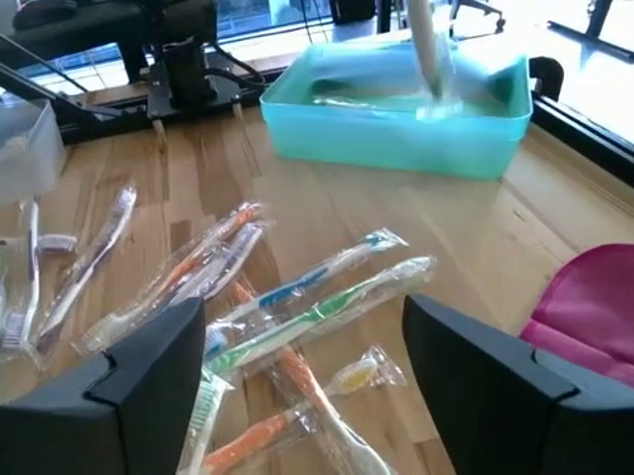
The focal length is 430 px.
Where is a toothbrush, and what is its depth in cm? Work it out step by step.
Pixel: (337, 309)
Endpoints: (212, 370), (431, 263)
Size in the image = sqrt((431 - 212)^2 + (370 - 263)^2) = 244 px
Actual size: about 17.7 cm
Distance = focal length * actual size / size in the image = 430 * 17.7 / 244 = 31.2 cm
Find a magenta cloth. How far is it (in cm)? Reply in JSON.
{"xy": [608, 322], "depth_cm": 27.3}
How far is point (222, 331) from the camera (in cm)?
29.6
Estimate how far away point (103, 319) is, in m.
0.324
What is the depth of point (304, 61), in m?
0.549
